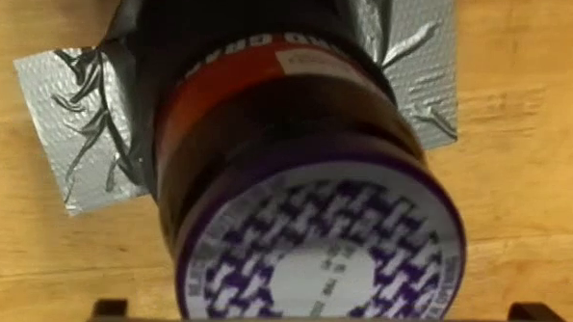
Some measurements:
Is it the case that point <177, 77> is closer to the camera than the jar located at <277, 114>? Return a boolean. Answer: False
